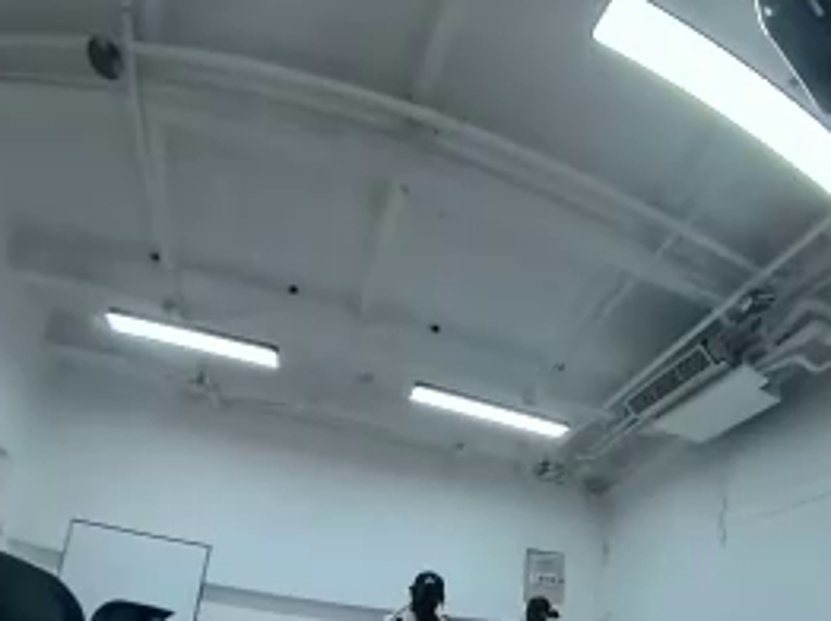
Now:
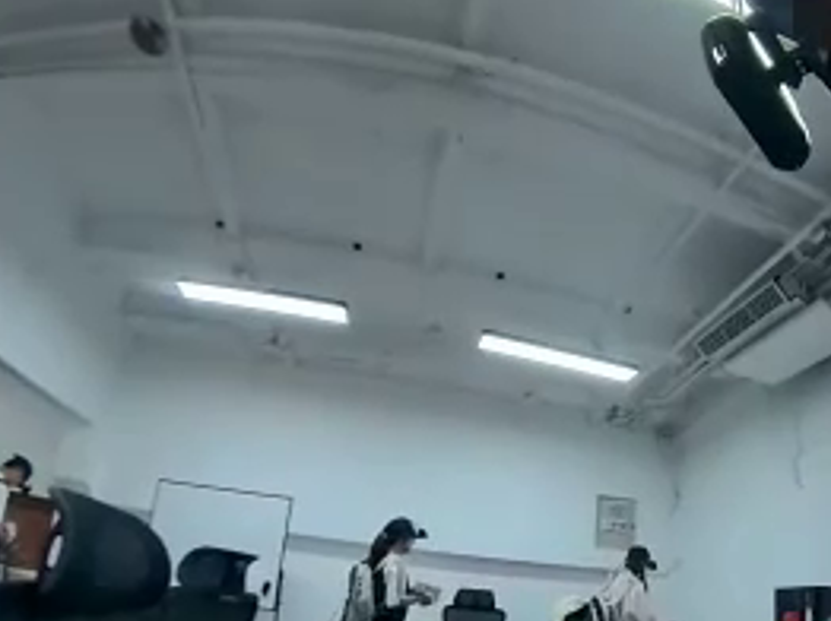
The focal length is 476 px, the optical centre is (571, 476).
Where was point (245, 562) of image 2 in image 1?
[160, 617]
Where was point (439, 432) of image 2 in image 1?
[366, 482]
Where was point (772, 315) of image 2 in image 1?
[699, 376]
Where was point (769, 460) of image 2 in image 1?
[695, 516]
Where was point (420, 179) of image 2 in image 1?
[361, 227]
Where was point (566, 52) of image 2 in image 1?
[514, 115]
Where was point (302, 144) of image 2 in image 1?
[247, 182]
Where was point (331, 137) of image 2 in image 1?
[276, 179]
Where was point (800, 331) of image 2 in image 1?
[726, 392]
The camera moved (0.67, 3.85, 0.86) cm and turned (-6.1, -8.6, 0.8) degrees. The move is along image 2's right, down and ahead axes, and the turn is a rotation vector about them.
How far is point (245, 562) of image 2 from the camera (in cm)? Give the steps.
In image 1: (160, 617)
Lens distortion: too large to triangulate
Estimated depth ≈ 154.7 cm
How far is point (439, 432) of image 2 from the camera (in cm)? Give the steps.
In image 1: (366, 482)
Lens distortion: too large to triangulate
Estimated depth ≈ 459.8 cm
